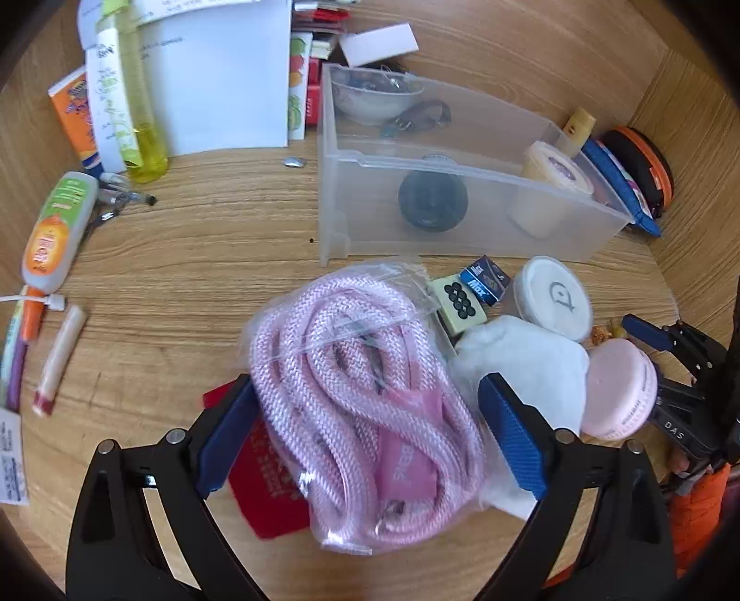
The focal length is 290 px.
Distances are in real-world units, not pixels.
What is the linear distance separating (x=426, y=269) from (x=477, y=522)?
155 millimetres

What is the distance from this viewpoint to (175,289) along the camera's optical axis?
0.471 ft

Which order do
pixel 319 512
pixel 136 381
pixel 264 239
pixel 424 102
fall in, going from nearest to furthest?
pixel 319 512 < pixel 136 381 < pixel 264 239 < pixel 424 102

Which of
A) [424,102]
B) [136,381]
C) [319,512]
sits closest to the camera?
[319,512]

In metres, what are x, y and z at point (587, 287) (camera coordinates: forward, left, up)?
(0.207, -0.201, 0.012)

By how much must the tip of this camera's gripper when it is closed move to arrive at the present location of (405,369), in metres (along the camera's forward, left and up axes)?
(-0.030, -0.013, 0.010)

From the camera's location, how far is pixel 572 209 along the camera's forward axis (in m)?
0.146

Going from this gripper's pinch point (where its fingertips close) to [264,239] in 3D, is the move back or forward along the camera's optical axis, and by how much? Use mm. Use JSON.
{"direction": "forward", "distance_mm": 41}

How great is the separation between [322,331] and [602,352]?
17.5 centimetres

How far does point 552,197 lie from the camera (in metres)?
0.135

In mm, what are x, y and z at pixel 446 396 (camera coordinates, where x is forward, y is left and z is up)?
(97, -27, -35)

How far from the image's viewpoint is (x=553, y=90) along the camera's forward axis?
0.267 metres

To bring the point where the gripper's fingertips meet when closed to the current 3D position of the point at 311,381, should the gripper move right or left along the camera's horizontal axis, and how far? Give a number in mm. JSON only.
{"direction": "left", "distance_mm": 20}

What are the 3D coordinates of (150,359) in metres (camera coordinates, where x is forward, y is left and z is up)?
(0.120, 0.122, -0.033)

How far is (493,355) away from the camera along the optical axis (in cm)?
12.0

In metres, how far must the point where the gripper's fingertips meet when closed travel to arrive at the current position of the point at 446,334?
0.047

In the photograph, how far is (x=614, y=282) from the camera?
222 mm

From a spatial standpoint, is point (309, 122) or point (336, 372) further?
point (309, 122)

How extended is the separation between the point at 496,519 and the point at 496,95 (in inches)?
17.92

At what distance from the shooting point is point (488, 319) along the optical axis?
0.169 metres

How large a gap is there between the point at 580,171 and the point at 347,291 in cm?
23.4

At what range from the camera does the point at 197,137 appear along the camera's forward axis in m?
0.198

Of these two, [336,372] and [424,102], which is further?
[424,102]

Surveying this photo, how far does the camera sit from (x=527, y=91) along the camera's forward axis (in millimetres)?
279

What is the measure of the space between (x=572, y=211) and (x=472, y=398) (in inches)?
5.49

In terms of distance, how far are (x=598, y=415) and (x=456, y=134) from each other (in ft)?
0.918

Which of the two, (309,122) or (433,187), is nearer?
(433,187)
